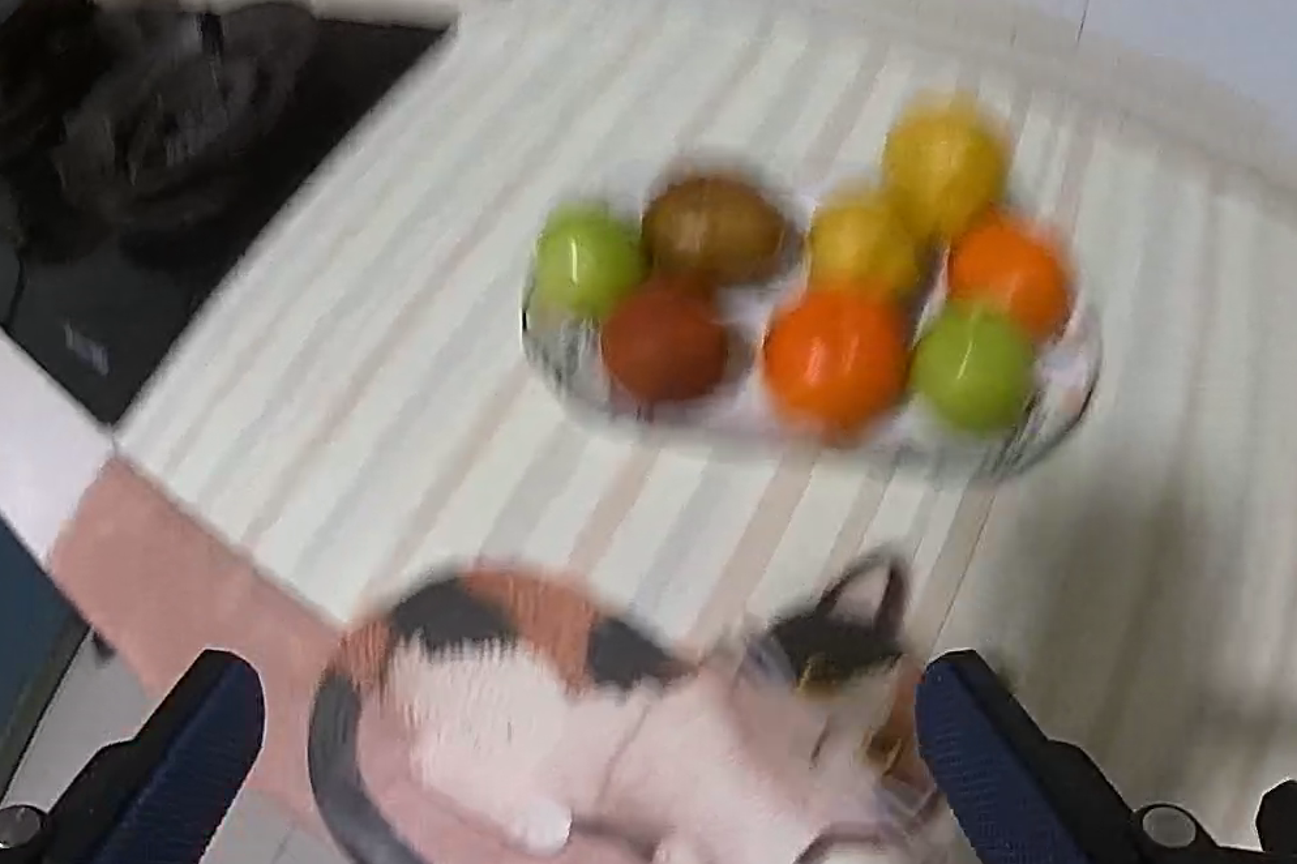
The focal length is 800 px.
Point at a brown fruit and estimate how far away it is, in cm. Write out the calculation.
Pixel: (662, 345)
Edge pixels: (609, 376), (717, 315)
Size in the image = √((717 − 609)² + (376 − 315)²) = 124 px
True size ≈ 5.3 cm
Depth = focal length × true size ÷ size in the image = 800 × 5.3 ÷ 124 = 34.2 cm
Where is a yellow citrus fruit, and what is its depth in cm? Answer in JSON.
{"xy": [945, 150], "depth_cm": 31.7}
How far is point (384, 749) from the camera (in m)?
0.326
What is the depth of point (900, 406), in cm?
34.2
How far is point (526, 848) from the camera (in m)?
0.294
